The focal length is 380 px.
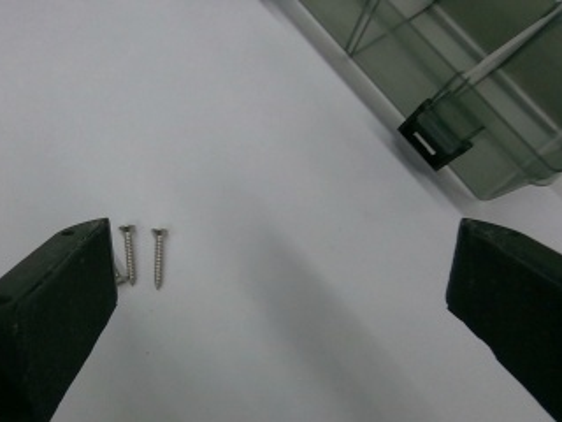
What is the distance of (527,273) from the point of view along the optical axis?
0.246 feet

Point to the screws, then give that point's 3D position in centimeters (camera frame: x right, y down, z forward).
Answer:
[130, 255], at (-6.2, 1.9, 15.3)

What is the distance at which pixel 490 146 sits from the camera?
0.511 ft

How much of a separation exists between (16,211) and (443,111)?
181mm

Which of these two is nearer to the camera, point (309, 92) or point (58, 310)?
point (58, 310)

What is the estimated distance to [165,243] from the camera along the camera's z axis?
0.517ft

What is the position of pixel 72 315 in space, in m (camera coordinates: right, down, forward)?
(-0.039, 0.020, 0.068)

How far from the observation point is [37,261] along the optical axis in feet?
0.219

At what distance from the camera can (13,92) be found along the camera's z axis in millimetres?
164

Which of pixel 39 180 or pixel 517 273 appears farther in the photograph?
pixel 39 180

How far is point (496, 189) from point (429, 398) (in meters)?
0.091

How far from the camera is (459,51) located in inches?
8.14

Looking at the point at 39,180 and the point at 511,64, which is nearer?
the point at 39,180

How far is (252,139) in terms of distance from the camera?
6.94 inches

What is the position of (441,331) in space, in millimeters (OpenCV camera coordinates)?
(67, 51, 166)

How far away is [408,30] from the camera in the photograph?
0.154 metres

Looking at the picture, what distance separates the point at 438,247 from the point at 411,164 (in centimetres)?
4.0

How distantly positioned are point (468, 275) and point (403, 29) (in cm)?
11.0
